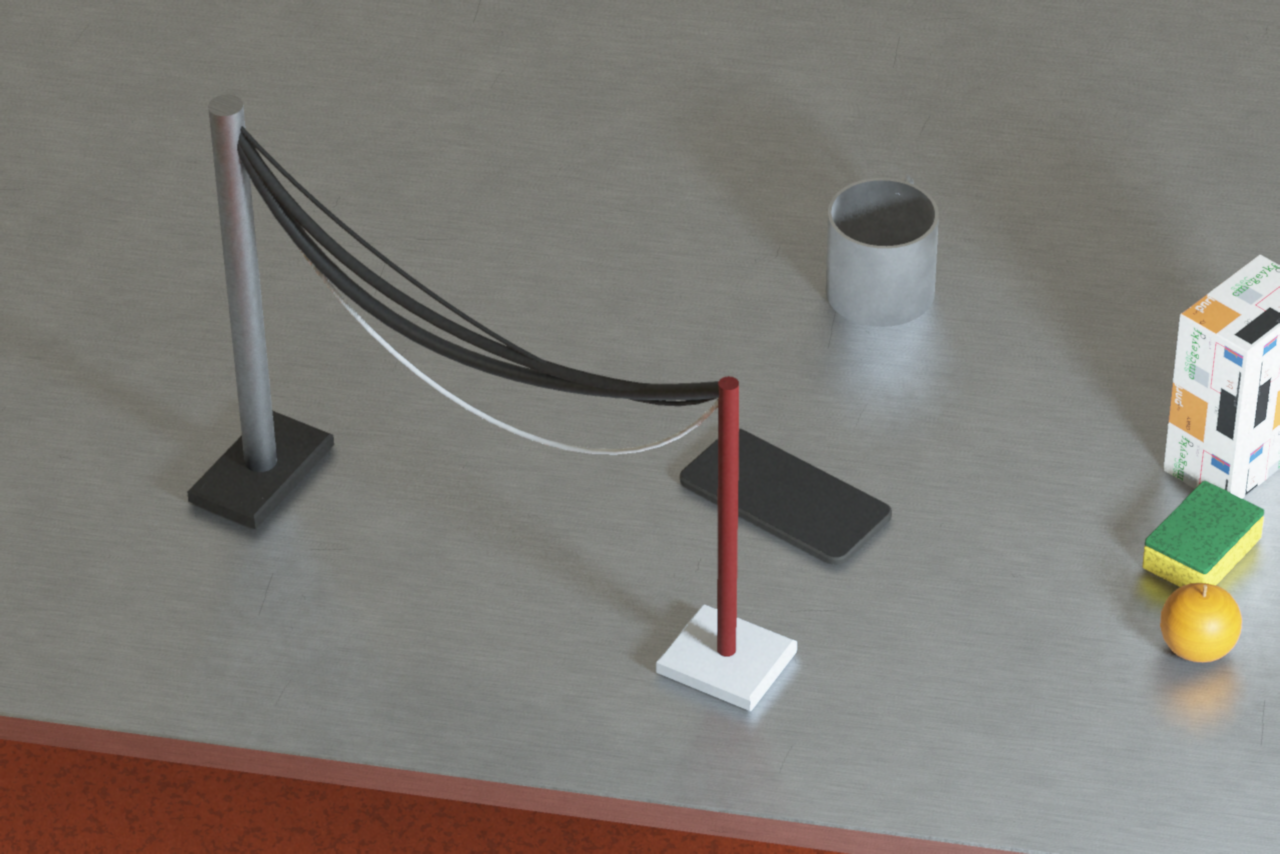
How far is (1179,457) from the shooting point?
3.201m

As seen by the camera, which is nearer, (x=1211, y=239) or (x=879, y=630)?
(x=879, y=630)

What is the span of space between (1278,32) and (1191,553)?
71.6 centimetres

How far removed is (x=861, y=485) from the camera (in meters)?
3.214

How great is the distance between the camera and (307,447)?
323.1cm

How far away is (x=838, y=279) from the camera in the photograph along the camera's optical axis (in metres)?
3.344

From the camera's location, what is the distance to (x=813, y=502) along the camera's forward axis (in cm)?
318.8

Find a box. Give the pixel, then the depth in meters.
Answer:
(1228, 384), 3.113 meters

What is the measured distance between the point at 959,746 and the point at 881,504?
0.256 metres

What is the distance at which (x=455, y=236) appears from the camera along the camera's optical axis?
11.304 feet

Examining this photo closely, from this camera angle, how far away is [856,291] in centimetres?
333.6

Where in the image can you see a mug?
[881, 251]

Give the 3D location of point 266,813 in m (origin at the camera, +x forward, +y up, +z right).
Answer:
(4.176, -0.397, -0.384)

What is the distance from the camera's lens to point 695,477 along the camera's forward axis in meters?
3.211

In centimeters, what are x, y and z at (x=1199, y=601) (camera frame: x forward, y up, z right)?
(303.7, -13.0, 41.8)

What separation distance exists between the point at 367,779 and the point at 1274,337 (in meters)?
0.767

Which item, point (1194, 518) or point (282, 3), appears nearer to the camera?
point (1194, 518)

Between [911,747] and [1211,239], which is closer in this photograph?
[911,747]

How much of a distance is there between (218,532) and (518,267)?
39.2 cm
